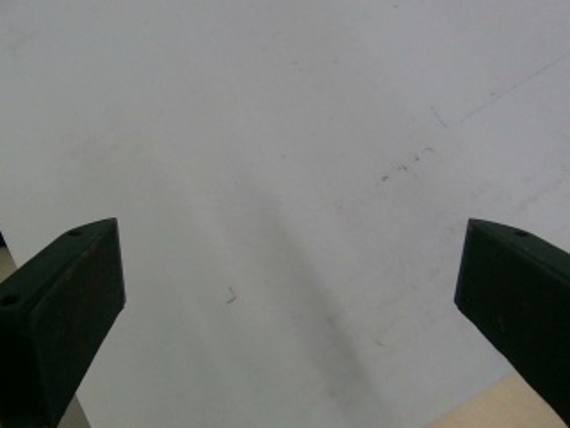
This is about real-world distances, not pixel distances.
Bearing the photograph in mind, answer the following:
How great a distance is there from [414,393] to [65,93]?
0.27m

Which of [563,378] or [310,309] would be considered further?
[310,309]

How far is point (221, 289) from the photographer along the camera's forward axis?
217 mm

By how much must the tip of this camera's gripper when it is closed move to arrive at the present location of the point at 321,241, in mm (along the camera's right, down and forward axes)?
(21, 9, 109)

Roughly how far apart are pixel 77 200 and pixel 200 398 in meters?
0.14

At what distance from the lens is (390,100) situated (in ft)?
0.77

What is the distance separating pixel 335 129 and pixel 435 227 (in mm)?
79

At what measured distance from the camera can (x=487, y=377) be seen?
21.1 cm

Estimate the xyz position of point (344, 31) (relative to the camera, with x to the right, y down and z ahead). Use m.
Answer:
(0.036, -0.112, 0.241)

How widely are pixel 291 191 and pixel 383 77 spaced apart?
8.9 centimetres

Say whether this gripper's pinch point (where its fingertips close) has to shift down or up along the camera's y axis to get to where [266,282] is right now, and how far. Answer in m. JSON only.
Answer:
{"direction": "down", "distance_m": 0.032}

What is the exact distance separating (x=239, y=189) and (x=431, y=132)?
116 millimetres

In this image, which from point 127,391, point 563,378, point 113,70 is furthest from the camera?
point 113,70

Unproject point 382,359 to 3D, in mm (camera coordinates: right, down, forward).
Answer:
(51, 78, 212)

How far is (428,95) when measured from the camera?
9.28 inches

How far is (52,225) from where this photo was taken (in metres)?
0.22

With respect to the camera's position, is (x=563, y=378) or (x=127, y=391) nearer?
(x=563, y=378)

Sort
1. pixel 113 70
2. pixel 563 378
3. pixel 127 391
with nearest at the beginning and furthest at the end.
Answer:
1. pixel 563 378
2. pixel 127 391
3. pixel 113 70

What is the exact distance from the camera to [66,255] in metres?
0.07

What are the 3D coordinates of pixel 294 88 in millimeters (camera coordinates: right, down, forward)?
(5, -76, 235)

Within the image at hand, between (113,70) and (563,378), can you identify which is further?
(113,70)

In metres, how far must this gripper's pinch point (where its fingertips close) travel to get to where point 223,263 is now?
0.11

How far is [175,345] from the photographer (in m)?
0.21

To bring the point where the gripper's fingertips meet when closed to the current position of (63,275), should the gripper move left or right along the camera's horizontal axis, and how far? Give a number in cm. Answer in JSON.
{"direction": "left", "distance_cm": 3.9}

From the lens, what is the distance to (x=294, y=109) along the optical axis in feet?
0.77

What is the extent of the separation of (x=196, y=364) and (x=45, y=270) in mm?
161

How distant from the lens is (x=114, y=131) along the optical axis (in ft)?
0.75
